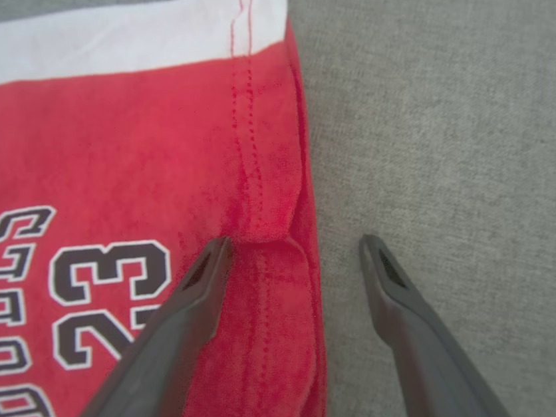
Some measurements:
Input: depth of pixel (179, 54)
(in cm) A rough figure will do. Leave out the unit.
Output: 13
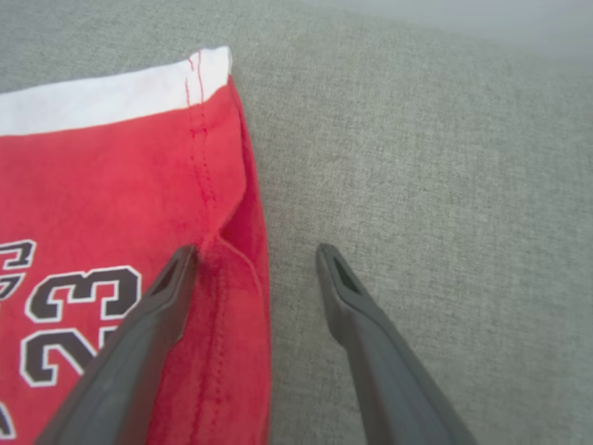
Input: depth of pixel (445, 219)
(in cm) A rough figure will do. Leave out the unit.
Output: 11
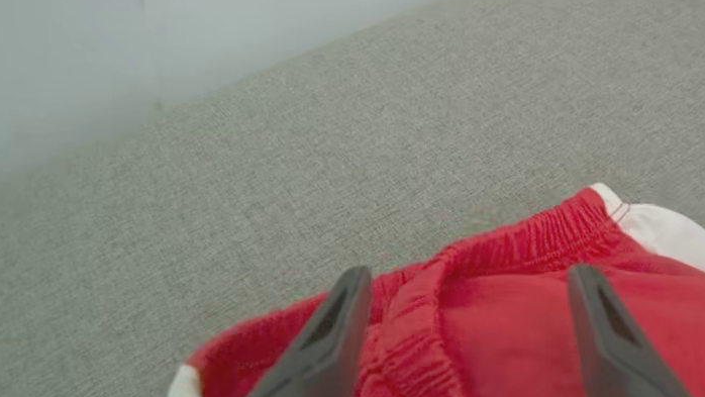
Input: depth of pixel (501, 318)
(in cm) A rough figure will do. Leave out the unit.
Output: 11
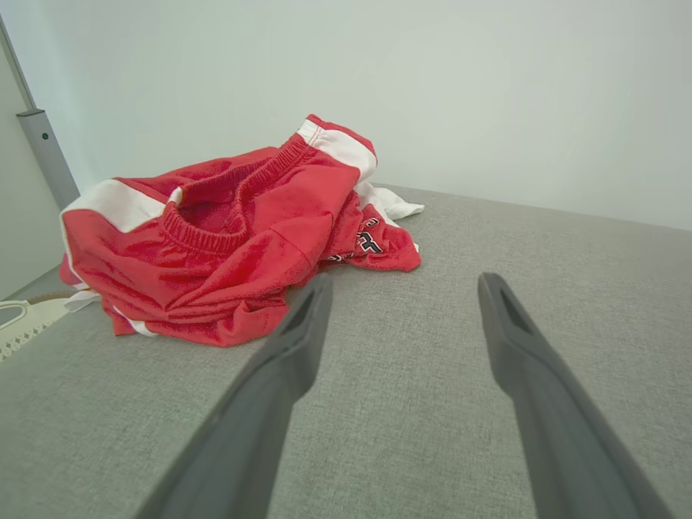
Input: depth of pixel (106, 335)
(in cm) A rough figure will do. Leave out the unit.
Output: 29
